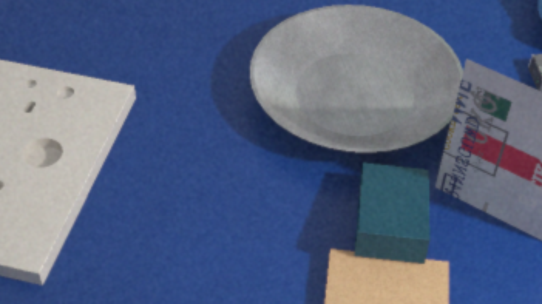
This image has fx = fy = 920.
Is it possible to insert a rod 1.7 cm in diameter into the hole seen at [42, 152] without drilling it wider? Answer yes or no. yes
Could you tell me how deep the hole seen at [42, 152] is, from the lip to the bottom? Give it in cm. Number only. 1.0
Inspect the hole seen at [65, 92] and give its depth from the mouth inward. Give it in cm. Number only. 0.5
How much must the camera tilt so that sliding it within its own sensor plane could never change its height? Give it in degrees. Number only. 43
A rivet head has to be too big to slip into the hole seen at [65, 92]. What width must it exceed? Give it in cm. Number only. 1.3
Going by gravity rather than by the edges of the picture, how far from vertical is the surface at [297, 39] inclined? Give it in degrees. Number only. 54
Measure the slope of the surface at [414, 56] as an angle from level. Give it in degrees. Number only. 33
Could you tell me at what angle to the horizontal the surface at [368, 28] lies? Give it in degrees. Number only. 36
